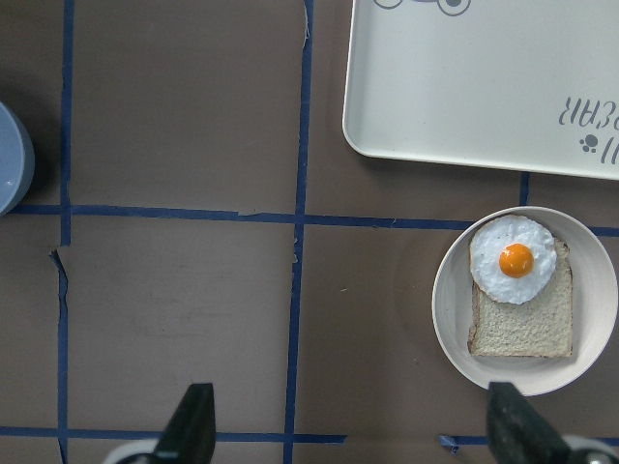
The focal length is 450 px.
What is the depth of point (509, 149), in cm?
47.6
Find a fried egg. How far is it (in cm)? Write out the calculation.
Location: (513, 246)
Edge pixels: (513, 215), (513, 303)
Apparent span = 303 - 215 = 88 px
Actual span ≈ 9.0 cm
Distance = focal length × actual span / apparent span = 450 × 9.0 / 88 = 46.0 cm
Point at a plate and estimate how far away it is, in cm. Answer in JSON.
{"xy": [536, 376], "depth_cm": 47.9}
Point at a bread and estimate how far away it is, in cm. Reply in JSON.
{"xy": [534, 328], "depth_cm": 47.1}
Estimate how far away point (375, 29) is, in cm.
46.2
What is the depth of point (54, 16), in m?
0.448
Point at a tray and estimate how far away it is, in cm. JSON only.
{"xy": [504, 84], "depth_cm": 47.2}
